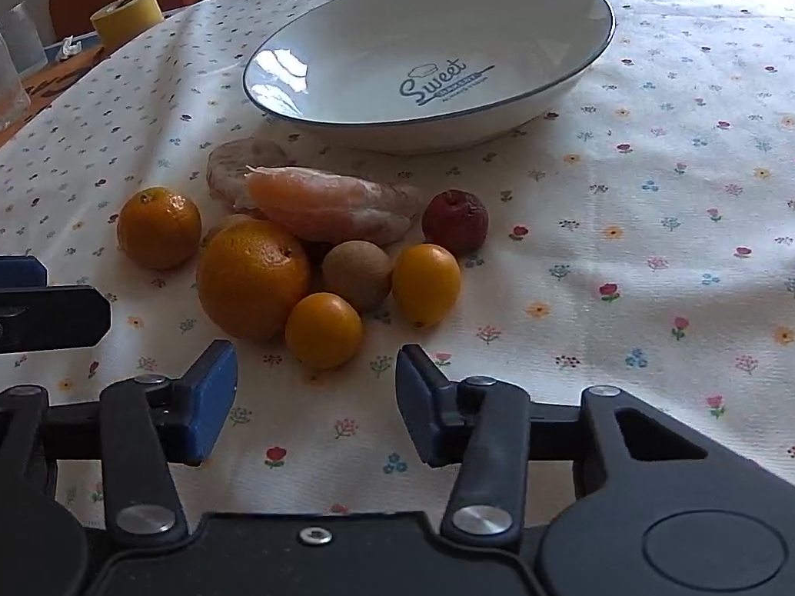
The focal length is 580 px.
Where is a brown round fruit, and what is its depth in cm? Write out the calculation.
Location: (357, 274)
Edges: (327, 253), (388, 292)
Apparent size = √((388 − 327)² + (292 − 253)²) = 72 px
Physical size ≈ 2.5 cm
Depth = focal length × physical size ÷ apparent size = 580 × 2.5 ÷ 72 = 20.1 cm
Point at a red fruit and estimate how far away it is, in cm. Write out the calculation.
Location: (454, 222)
Edges: (426, 206), (486, 236)
Apparent size = √((486 − 426)² + (236 − 206)²) = 67 px
Physical size ≈ 2.5 cm
Depth = focal length × physical size ÷ apparent size = 580 × 2.5 ÷ 67 = 21.6 cm
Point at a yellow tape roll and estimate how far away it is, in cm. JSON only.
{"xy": [128, 14], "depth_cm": 59.1}
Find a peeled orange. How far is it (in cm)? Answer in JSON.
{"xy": [330, 201], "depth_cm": 20.5}
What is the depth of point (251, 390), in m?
0.19
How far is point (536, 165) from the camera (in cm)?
24.1
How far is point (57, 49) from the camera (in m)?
0.74
